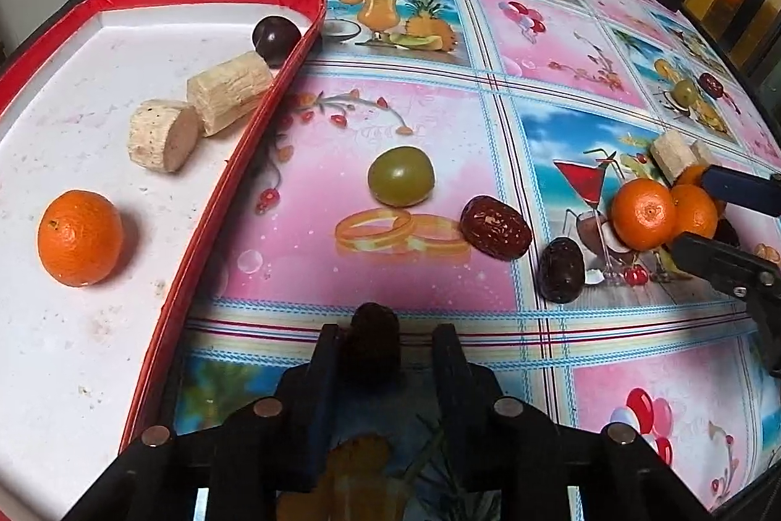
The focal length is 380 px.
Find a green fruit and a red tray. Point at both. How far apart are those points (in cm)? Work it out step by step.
Green fruit: at (401, 177), depth ≈ 14.5 cm
Red tray: at (258, 123), depth ≈ 13.5 cm
Offset in the image plane ≈ 5.8 cm
Depth offset = 14.5 − 13.5 = 1.0 cm
Total distance = √(offset in the image plane² + depth offset²) = √(5.8² + 1.0²) = 5.9 cm
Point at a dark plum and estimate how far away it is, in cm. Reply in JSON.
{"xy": [277, 39], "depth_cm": 17.3}
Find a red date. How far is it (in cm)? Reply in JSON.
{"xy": [496, 228], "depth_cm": 14.1}
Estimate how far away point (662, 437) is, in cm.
11.8
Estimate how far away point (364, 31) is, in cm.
22.0
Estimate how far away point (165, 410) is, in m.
0.106
